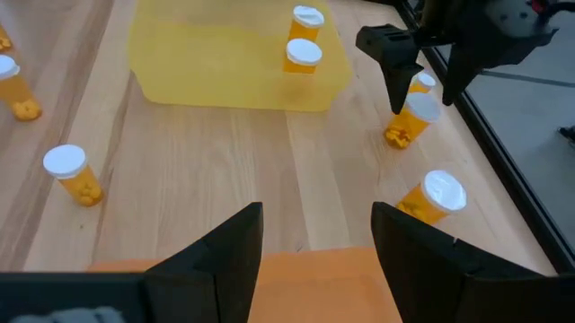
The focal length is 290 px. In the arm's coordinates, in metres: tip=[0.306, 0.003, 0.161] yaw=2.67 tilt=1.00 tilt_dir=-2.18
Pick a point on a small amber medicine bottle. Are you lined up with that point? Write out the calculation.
Small amber medicine bottle: pixel (66, 166)
Going straight down, the gripper lands at: (259, 301)
Offset right in the image ≈ -0.155 m
Offset up in the image ≈ 0.073 m
Image right, in the arm's axes = (cos(yaw), sin(yaw)) = (cos(2.67), sin(2.67)) = (-0.891, 0.454)
Image up, in the arm's axes = (-sin(yaw), cos(yaw)) = (-0.454, -0.891)
Move = offset right * image right + offset up * image up = -0.155 * (-0.891, 0.454) + 0.073 * (-0.454, -0.891) = (0.105, -0.135) m
Goal = tip + move = (0.306, 0.003) + (0.105, -0.135) = (0.411, -0.132) m
Distance to move = sqrt(0.105^2 + (-0.135)^2) = 0.171 m
Lined up (within 0.02 m)? 0.171 >= 0.02, so no
